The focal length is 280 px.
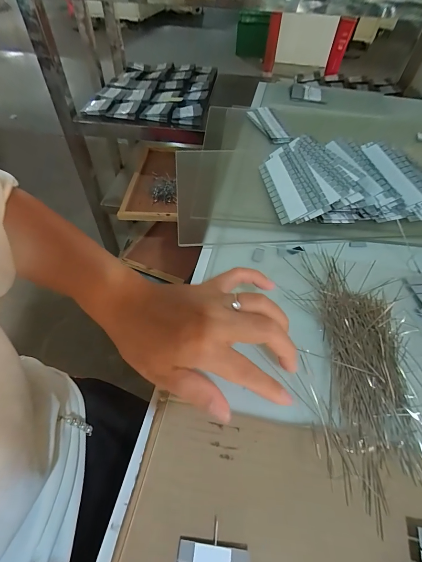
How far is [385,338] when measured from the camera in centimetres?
23.7

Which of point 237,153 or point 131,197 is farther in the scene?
point 131,197

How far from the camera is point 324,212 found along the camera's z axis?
1.011ft

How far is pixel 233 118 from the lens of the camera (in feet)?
1.72

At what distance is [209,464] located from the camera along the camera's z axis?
0.606 ft

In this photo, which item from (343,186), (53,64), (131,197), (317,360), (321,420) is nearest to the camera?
(321,420)

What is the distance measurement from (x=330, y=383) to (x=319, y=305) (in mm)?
75

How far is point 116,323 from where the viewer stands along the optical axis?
20.8 cm

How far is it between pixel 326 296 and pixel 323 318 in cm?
2.7

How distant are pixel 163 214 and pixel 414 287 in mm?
736

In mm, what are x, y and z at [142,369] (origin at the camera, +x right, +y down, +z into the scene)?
(-50, 65, 202)

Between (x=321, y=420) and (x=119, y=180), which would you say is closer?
(x=321, y=420)

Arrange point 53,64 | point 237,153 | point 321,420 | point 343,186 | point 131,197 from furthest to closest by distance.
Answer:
point 131,197, point 53,64, point 237,153, point 343,186, point 321,420

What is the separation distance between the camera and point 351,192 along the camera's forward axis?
30.5 cm

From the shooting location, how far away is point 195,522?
0.17 m

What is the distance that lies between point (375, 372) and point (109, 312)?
214 mm

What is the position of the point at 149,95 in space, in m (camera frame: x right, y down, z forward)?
(-0.187, -0.561, 0.837)

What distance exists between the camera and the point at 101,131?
77.1 centimetres

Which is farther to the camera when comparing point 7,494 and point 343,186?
point 343,186

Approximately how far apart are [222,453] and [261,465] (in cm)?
2.7

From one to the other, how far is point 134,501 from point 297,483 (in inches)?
4.08

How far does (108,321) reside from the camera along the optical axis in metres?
0.21

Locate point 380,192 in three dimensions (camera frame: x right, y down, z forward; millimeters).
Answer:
(199, -104, 325)
